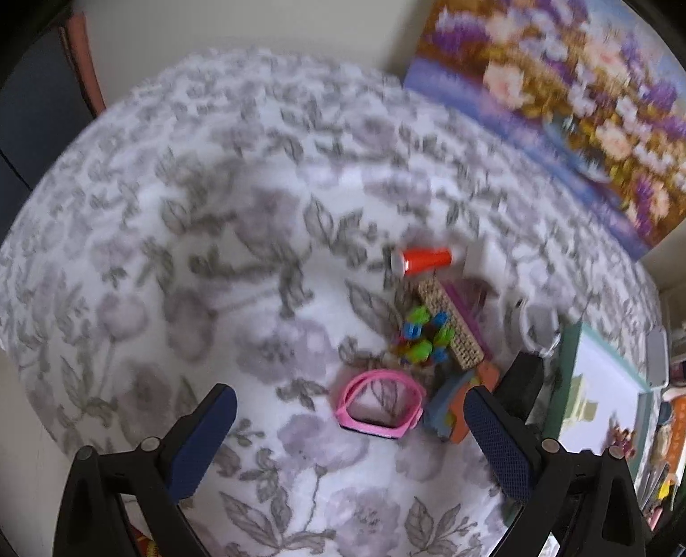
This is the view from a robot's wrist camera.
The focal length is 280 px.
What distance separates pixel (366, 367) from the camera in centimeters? 19.6cm.
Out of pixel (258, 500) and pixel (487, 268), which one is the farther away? Pixel (487, 268).
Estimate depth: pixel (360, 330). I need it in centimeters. 20.7cm.
